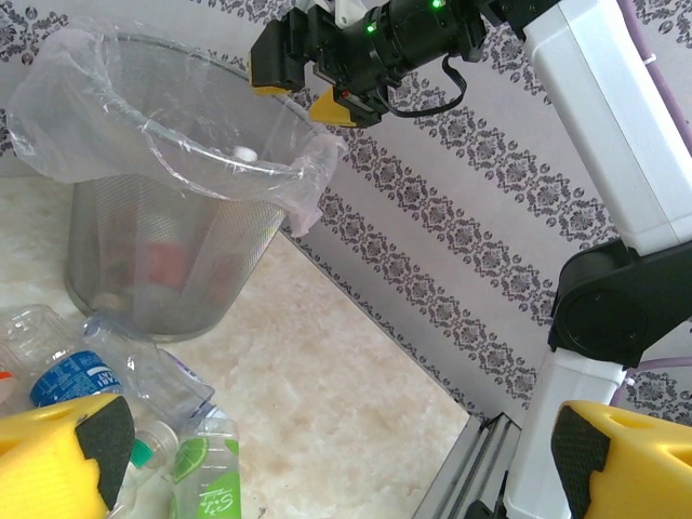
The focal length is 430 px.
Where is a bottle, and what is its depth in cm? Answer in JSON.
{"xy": [205, 475], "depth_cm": 37.4}
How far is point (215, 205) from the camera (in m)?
0.393
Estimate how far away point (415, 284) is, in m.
0.794
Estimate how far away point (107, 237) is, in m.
0.426
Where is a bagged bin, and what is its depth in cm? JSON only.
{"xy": [157, 129], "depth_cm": 33.9}
